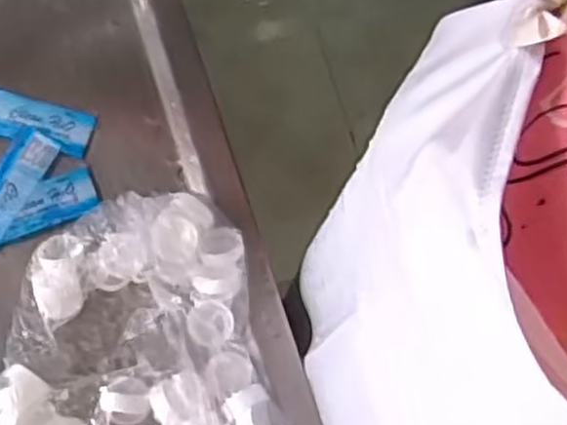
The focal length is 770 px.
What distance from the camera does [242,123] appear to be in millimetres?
1564

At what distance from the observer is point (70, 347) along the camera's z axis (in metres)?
0.508

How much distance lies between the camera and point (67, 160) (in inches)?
21.85

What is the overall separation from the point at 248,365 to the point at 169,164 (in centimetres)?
16.3

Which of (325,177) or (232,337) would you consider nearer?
(232,337)

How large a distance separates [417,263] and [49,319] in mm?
294

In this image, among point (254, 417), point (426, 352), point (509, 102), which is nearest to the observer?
point (509, 102)

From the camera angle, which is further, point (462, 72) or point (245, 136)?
point (245, 136)

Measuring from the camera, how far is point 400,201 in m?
0.319

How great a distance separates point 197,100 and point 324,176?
97.2 cm

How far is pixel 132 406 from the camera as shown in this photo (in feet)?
1.538

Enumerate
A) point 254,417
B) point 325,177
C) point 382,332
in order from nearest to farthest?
point 382,332, point 254,417, point 325,177

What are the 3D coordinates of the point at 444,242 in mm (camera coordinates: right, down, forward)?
(59, 11, 290)

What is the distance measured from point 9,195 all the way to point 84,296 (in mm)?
97

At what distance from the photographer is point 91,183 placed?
1.804 feet

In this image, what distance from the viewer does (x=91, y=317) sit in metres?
0.516

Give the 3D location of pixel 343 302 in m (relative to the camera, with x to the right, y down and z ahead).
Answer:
(0.032, 0.050, 0.422)

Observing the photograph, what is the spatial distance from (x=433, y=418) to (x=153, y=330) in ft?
0.819

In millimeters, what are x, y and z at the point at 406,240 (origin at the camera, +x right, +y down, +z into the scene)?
(49, 12, 315)

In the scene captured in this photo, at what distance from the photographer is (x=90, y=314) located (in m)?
0.517

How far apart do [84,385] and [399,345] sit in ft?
0.771

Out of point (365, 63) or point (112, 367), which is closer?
point (112, 367)

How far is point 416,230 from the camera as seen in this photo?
0.307 metres
